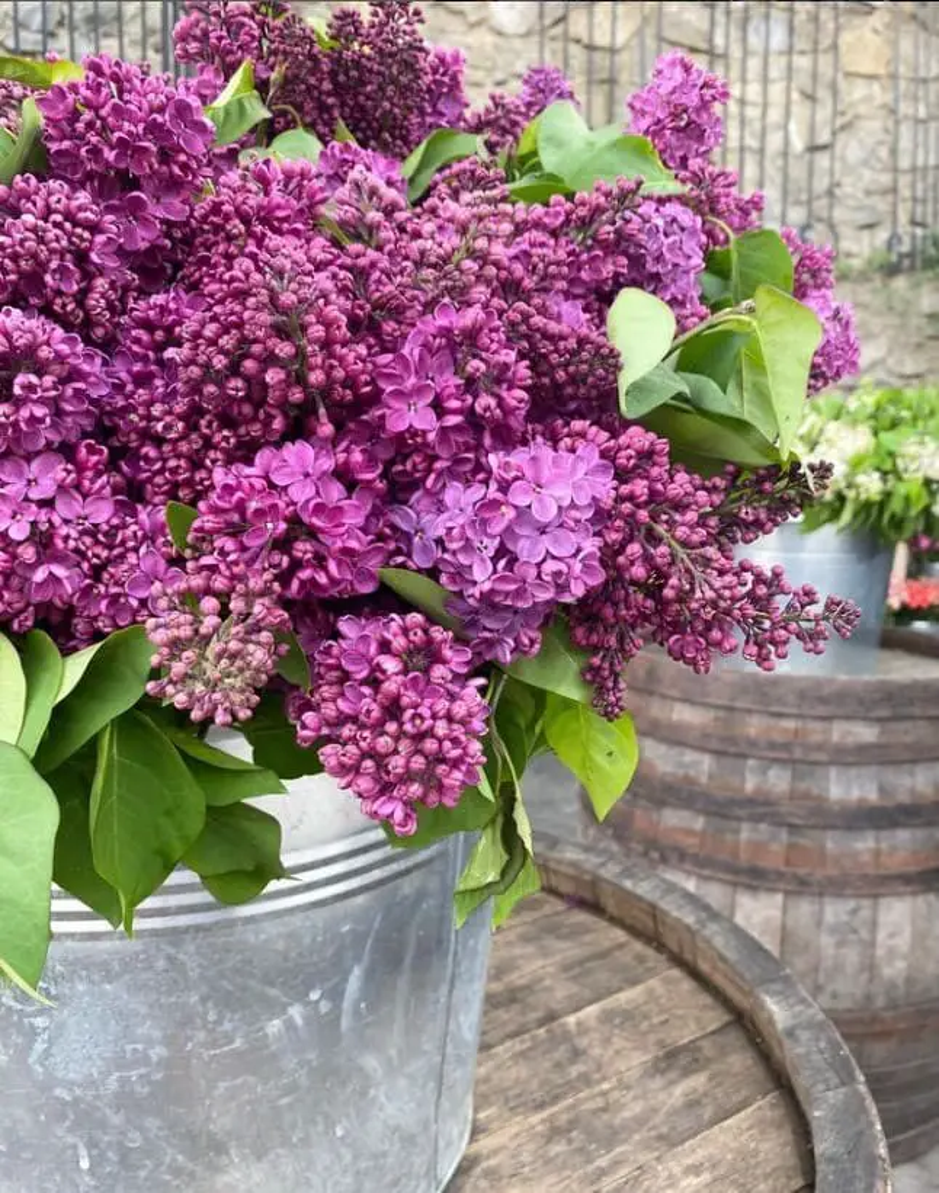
Question: For a two-finger grasp, how wide is the leafy green foliage at (140, 810)?
Answer: 5.5 cm

Question: How wide is the magenta lilac flower at (396, 715), for grasping purposes?
Answer: 9.6 cm

Question: Width of the galvanized metal bucket at (830, 576) please.
Answer: 24.8 cm

Question: how far away is the purple lilac flower cluster at (688, 565) from the leafy green foliage at (140, 810)
Answer: 28.8 cm

